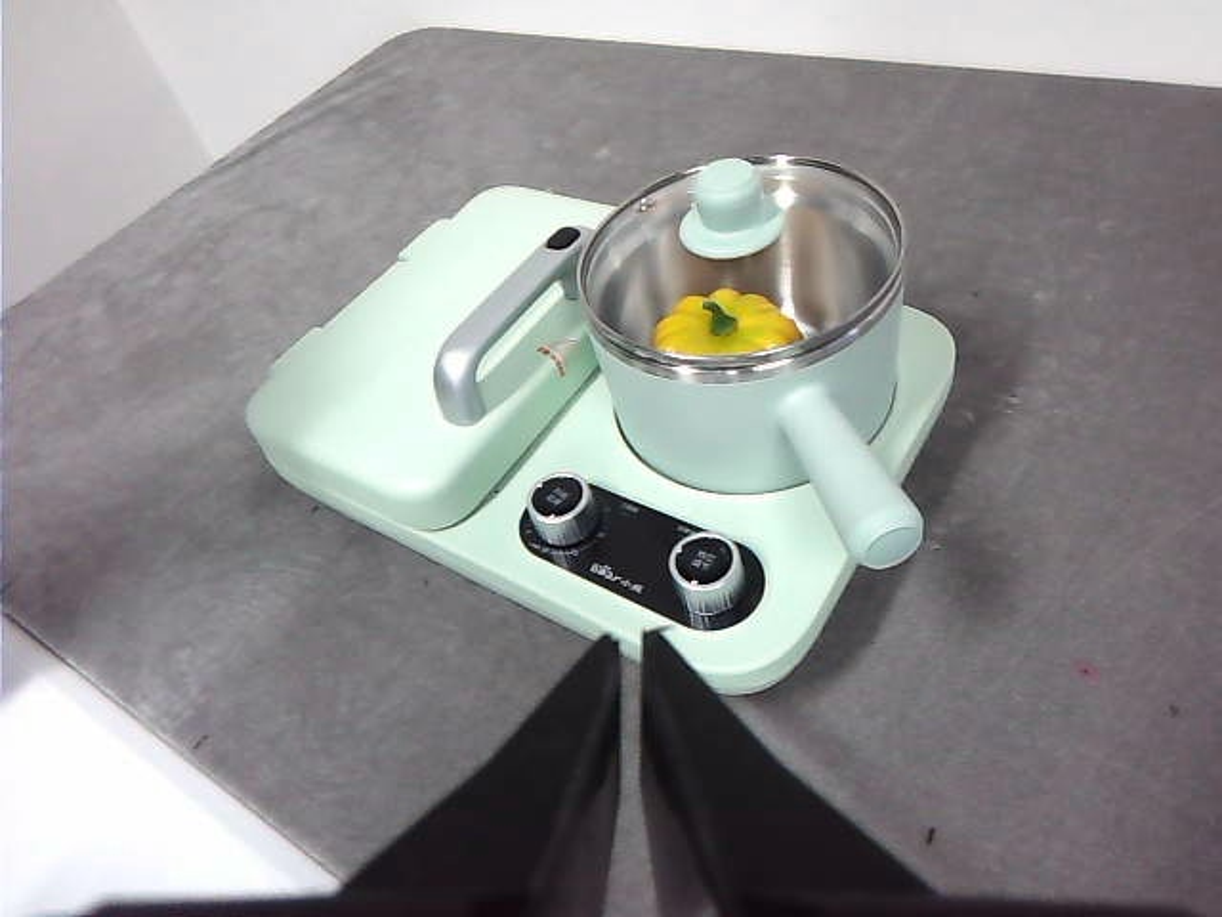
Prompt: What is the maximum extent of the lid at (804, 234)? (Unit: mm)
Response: 150 millimeters

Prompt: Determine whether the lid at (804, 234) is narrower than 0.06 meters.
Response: Nope

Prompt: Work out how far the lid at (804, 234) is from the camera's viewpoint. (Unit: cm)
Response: 42.9 centimeters

